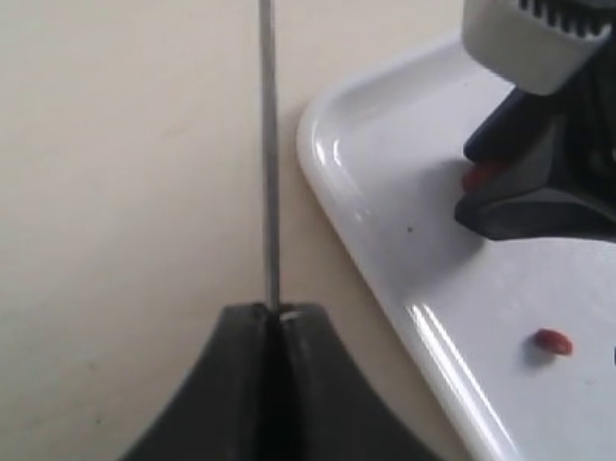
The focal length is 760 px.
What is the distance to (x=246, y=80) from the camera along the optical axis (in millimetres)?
299

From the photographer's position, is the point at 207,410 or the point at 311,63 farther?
the point at 311,63

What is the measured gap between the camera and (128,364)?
255 mm

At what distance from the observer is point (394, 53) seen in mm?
319

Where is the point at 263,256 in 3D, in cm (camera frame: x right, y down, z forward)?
(-1.6, 0.9, 27.7)

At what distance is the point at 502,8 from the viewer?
143 mm

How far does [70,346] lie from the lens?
0.253 meters

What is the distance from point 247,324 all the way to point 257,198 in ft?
0.589

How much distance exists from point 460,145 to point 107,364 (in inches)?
6.25

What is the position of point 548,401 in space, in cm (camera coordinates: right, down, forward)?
(8.4, 5.9, 28.0)

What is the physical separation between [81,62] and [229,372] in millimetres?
224

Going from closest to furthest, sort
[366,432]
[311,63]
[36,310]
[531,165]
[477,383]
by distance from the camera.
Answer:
[366,432], [531,165], [36,310], [477,383], [311,63]

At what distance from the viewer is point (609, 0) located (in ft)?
0.462

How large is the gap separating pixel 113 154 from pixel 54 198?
26mm

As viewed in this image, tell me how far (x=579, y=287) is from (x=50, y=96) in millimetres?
212

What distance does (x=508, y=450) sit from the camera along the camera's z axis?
0.270 m

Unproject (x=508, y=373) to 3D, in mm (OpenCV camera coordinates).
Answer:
(70, 50, 280)

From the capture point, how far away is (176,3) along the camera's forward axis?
0.305 meters

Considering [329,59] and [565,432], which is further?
[329,59]

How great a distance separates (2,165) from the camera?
10.51 inches

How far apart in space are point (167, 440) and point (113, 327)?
185 millimetres

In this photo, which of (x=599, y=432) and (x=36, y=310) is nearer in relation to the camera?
(x=36, y=310)

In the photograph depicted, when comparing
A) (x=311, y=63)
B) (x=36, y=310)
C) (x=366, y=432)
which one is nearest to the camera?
(x=366, y=432)
